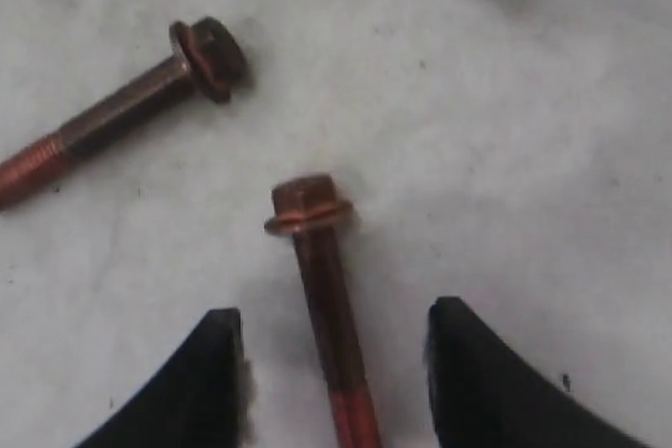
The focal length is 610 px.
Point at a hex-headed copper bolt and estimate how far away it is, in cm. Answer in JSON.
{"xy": [322, 269], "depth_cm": 13.7}
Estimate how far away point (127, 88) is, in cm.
14.0
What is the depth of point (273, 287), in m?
0.146
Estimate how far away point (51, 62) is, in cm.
14.9
